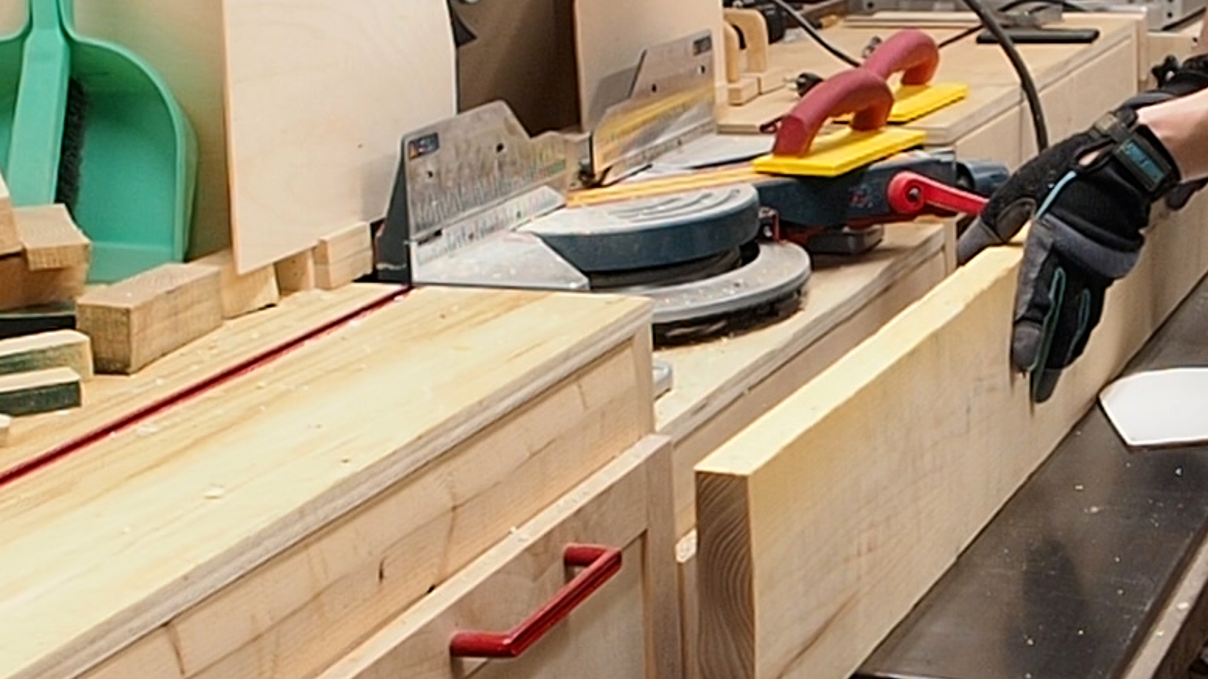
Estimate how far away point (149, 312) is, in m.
1.370
